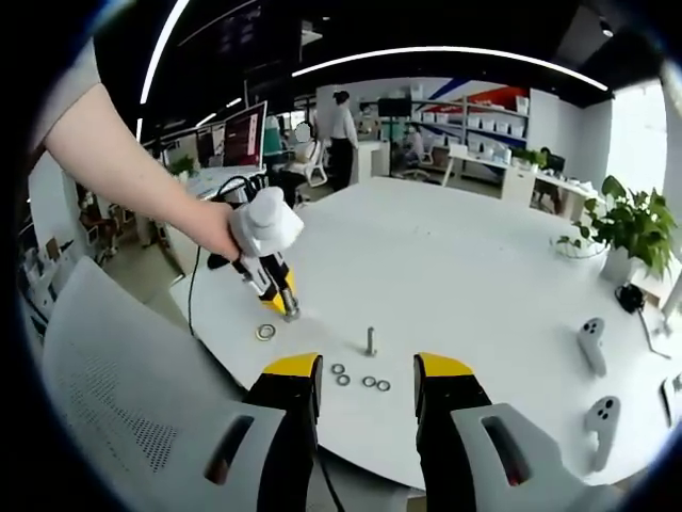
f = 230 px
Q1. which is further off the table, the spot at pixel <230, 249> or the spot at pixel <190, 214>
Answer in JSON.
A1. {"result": "spot at pixel <190, 214>"}

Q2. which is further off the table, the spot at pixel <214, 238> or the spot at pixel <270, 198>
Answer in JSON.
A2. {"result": "spot at pixel <270, 198>"}

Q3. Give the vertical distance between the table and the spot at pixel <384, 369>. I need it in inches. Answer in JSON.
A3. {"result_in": 0.0}

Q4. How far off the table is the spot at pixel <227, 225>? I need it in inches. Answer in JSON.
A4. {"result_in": 7.6}

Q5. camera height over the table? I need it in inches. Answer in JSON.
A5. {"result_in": 11.3}

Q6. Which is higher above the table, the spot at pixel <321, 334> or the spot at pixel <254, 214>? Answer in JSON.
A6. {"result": "spot at pixel <254, 214>"}

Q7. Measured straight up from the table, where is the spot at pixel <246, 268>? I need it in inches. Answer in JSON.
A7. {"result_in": 5.3}

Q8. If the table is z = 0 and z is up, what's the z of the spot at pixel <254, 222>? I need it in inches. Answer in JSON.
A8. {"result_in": 8.0}

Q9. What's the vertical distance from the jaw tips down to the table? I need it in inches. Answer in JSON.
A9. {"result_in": 6.7}

